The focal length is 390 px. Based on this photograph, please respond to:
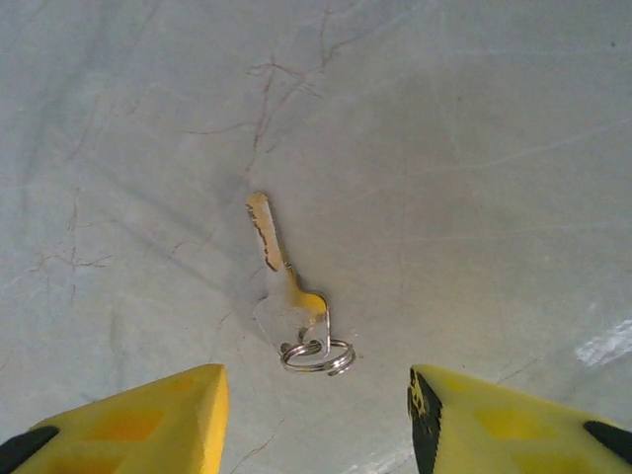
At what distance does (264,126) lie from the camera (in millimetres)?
105

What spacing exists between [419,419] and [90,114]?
12.5 centimetres

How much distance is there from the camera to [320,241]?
11.0cm

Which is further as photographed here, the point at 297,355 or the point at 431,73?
the point at 297,355

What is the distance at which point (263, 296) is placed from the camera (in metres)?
0.120

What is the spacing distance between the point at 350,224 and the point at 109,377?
114 mm

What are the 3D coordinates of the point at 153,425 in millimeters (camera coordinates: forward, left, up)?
(70, 29, -34)

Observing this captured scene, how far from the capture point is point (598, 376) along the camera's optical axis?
100mm

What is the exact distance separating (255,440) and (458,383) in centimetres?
8.9

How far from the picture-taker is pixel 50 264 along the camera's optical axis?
0.140 m

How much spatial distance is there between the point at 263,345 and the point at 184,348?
0.099 feet

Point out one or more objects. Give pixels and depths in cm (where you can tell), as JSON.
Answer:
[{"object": "silver split ring", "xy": [318, 354]}, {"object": "key", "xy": [284, 265], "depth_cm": 11.5}]

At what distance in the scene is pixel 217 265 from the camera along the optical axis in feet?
0.397

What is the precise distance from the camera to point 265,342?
4.91 inches

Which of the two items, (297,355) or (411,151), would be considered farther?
(297,355)

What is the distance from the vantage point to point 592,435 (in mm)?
60

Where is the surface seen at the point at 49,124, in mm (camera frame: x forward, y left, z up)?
(123, 83, 36)
